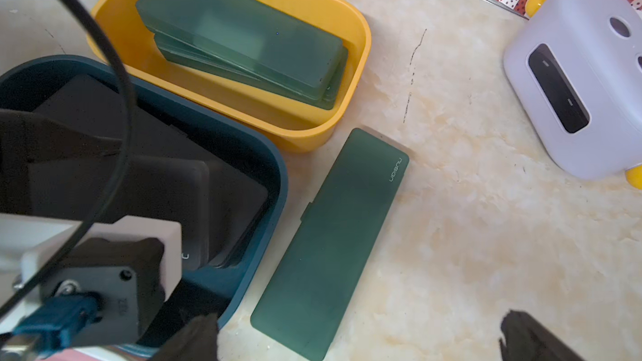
Question: If the goal is clearance from the green case at pixel (298, 313), is the correct sideways move for the gripper right or left?
Answer: Right.

Question: which way sideways does the yellow tub at pixel (114, 11) need to go in the picture to line up with the gripper?
Answer: Right.

Question: Toward which side of the frame must the blue tub at pixel (32, 81) be moved to get to the green case at pixel (298, 313)? Say left or right.
Answer: Right.

Question: The blue tub at pixel (32, 81) doesn't move. Which direction in the frame, up or down, does the yellow tub at pixel (114, 11) have to travel to reach it?
Answer: Down.

Question: Would the gripper fingertips overshoot the green case at pixel (298, 313) given a forward move of 17 centimetres? True or false?
Answer: True.

